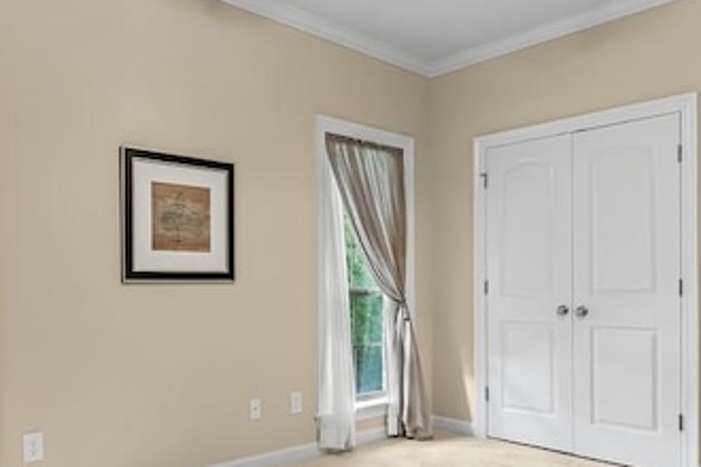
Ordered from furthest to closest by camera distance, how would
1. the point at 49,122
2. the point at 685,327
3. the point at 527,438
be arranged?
the point at 527,438
the point at 685,327
the point at 49,122

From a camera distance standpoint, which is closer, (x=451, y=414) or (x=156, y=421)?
(x=156, y=421)

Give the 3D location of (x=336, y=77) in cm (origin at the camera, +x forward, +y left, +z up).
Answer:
(445, 10, 102)

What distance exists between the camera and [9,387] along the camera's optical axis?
280 cm

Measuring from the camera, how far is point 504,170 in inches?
185

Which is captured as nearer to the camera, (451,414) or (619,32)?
(619,32)

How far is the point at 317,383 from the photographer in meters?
4.20

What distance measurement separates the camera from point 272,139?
4.01 metres

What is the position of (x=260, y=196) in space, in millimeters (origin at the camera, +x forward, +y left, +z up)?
(3919, 526, 216)

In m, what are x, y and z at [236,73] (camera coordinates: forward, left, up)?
(3.80, 0.64, 0.90)

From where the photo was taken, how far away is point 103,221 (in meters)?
3.15

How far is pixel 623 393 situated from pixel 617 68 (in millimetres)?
1906

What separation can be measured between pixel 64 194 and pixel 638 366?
127 inches

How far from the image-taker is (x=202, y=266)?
359cm

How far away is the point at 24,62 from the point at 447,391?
3.54m

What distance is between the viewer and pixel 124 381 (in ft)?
10.5

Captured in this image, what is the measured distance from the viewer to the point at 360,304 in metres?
4.67

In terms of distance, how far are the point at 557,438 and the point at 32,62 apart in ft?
12.1

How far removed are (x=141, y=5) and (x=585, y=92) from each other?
268 centimetres

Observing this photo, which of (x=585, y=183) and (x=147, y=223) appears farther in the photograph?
(x=585, y=183)

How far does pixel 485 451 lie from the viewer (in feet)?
14.5

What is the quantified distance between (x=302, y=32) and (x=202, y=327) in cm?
191

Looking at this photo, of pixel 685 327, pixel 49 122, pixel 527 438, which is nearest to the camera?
pixel 49 122
